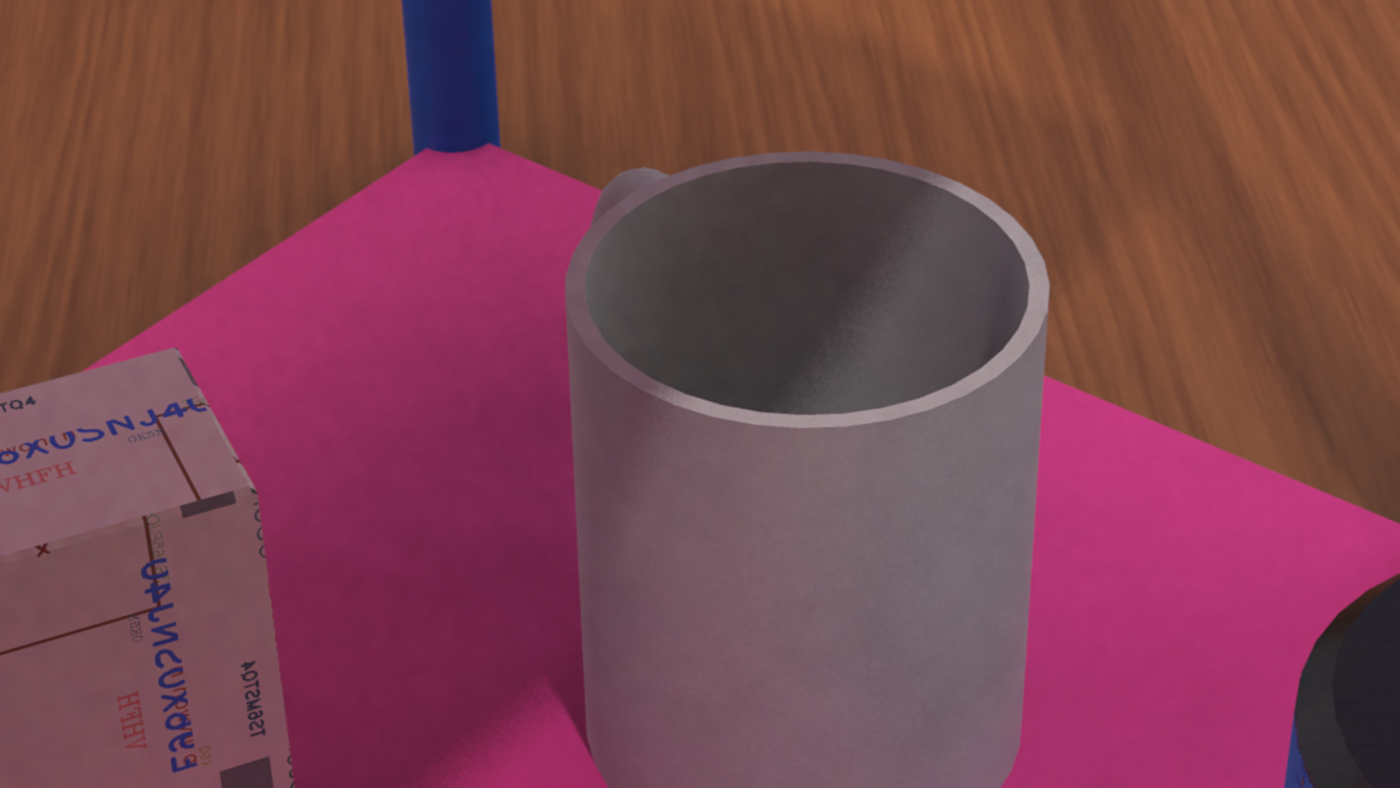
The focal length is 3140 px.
Input: At what distance from the camera does the mug at (804, 528) appear?
Output: about 456 mm
Input: Hey, which is nearer the camera, pixel (643, 465) or pixel (404, 502)?
Output: pixel (643, 465)
Input: What depth does the camera see pixel (1048, 585) at?
Output: about 553 mm
